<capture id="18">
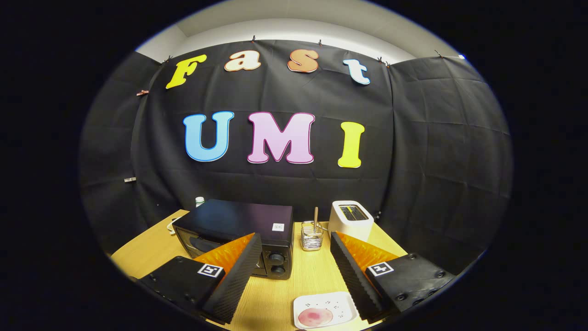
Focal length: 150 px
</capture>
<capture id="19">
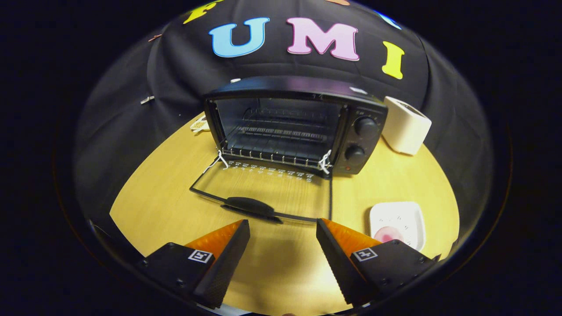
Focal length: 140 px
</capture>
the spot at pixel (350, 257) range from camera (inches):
2.7
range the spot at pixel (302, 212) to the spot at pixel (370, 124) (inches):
8.2
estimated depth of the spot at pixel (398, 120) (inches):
13.3
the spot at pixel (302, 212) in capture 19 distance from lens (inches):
9.6
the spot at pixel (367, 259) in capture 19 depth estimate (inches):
2.2
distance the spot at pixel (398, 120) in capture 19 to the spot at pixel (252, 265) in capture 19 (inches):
22.4
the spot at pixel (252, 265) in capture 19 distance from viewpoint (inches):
6.5
